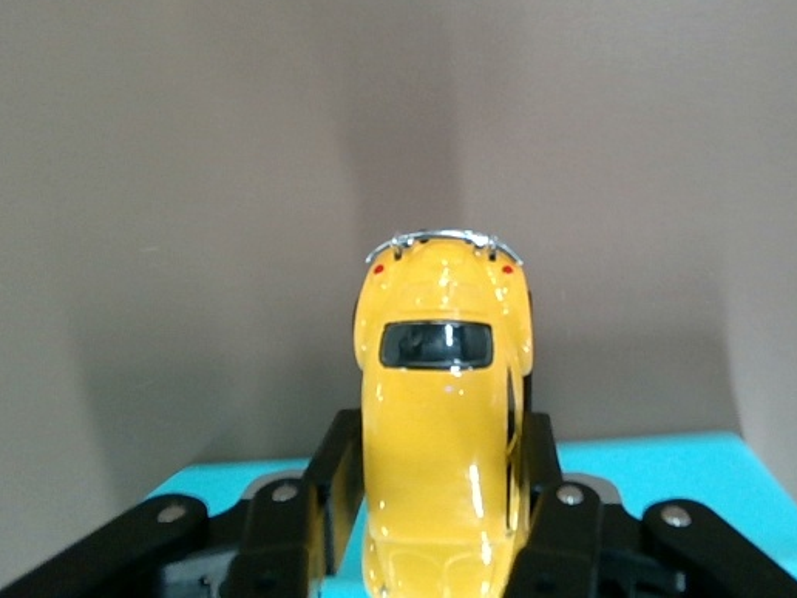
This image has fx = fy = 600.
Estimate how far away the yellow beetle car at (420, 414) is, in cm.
14.6
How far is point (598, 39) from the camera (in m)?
0.26
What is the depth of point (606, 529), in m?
0.11
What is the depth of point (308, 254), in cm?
29.3
